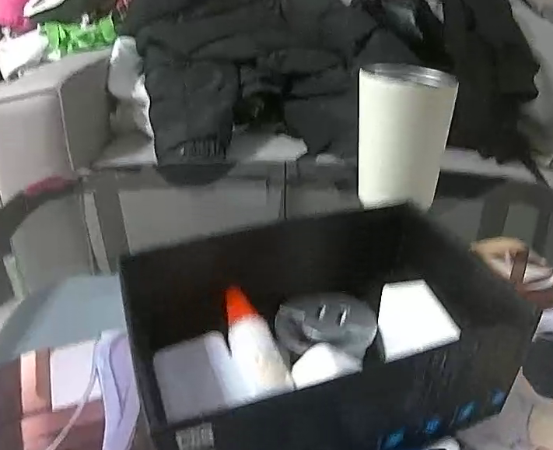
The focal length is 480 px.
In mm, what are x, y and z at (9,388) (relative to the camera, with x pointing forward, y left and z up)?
(251, 169, -91)

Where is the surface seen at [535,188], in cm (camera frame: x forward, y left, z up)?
(52.9, -31.4, 5.9)

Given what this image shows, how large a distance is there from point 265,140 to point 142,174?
0.34 metres

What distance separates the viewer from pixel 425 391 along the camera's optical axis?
0.608ft

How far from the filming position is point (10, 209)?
50.6 cm

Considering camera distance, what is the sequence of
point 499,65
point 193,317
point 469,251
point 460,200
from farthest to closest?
point 499,65
point 460,200
point 193,317
point 469,251

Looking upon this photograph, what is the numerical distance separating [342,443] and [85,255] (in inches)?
12.03

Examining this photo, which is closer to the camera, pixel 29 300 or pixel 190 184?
pixel 29 300

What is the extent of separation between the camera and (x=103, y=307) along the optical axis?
0.33 m

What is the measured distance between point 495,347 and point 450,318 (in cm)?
5.9

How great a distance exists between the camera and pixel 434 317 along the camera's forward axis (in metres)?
0.23

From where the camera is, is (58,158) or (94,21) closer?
(58,158)

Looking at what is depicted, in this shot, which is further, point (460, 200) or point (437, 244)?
point (460, 200)

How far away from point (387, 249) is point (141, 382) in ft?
0.60

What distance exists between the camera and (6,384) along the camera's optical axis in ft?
0.84

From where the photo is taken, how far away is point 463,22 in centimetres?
75.7

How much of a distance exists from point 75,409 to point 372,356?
0.17 m

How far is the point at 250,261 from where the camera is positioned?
272mm

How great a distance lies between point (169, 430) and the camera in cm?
14.9

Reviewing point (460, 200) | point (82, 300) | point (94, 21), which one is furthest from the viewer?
point (94, 21)

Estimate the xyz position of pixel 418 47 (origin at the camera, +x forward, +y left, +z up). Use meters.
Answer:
(0.824, -0.251, 0.342)

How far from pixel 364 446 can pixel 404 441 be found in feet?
0.08

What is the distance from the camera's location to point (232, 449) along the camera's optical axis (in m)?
0.16
